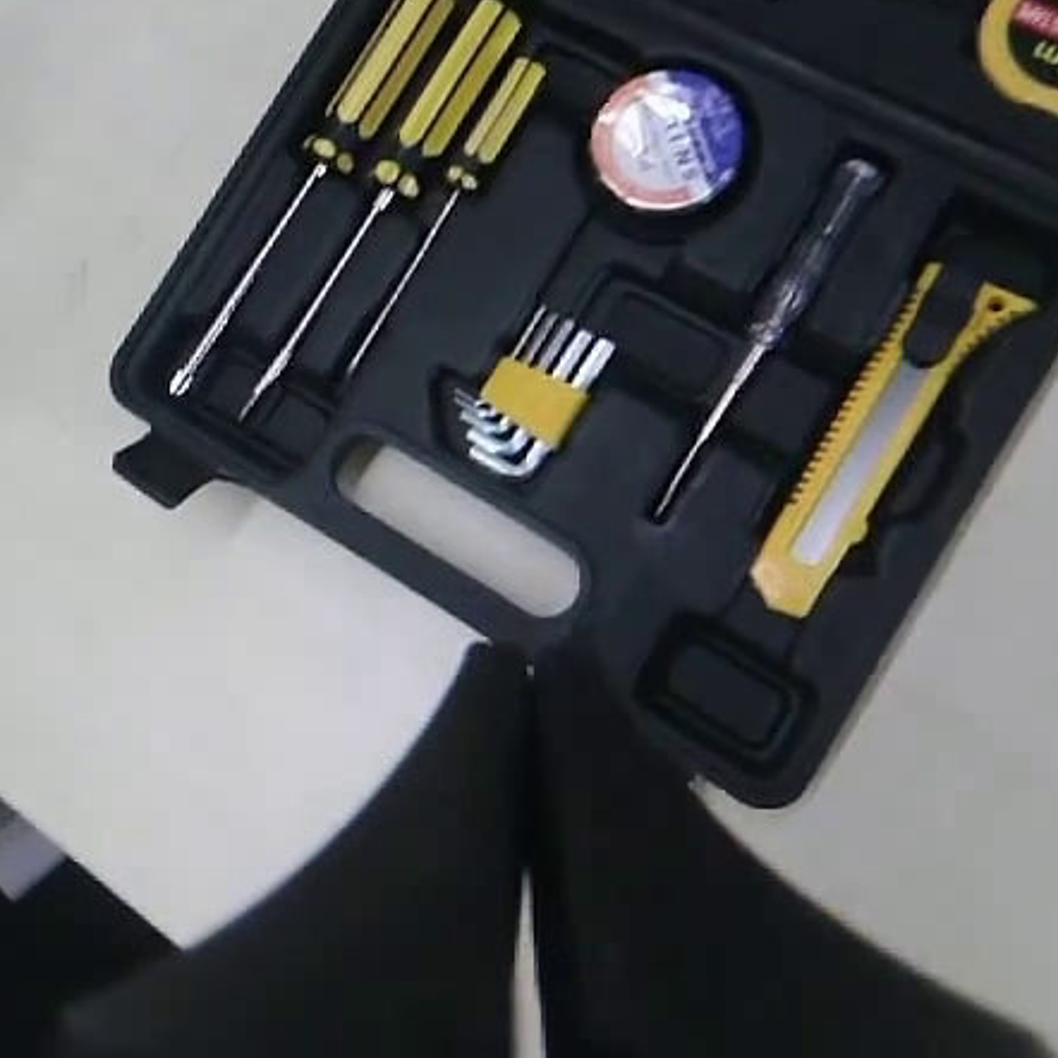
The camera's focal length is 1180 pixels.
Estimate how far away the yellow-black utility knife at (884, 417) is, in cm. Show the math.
Actual span: about 12.5 cm
Endpoints: (756, 590), (985, 282)
Span in the image = sqrt((985 - 756)^2 + (590 - 282)^2) = 384 px
Depth = focal length * actual span / span in the image = 1180 * 12.5 / 384 = 38.4 cm
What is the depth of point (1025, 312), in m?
0.381
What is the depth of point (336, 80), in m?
0.435
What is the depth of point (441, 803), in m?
0.084
